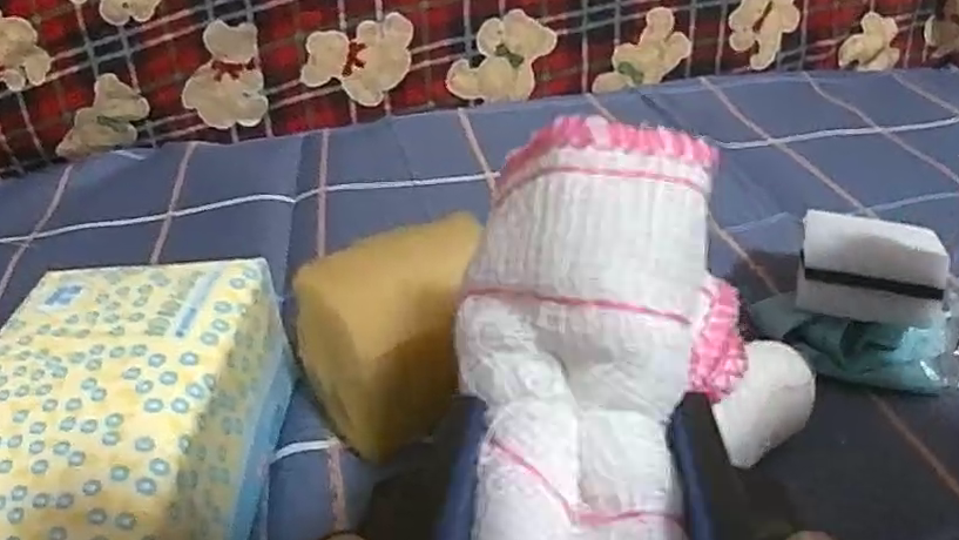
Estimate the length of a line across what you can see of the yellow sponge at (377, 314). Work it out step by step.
True size ~ 6.7 cm
Endpoints: (356, 451), (391, 230)
Apparent size = sqrt((391 - 356)**2 + (451 - 230)**2) = 224 px
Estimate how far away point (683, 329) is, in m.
0.114
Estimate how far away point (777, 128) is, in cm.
45.4
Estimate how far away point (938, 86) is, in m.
0.541
